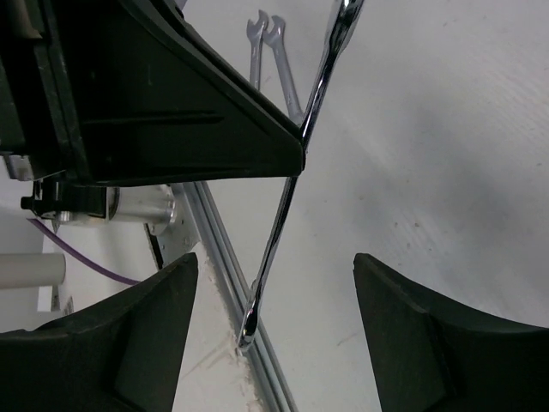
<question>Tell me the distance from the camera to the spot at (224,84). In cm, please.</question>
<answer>11.8</answer>
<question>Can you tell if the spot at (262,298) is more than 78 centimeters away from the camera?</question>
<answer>no</answer>
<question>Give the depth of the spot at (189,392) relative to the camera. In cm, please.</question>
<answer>40.8</answer>
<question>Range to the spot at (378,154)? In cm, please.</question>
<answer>26.6</answer>
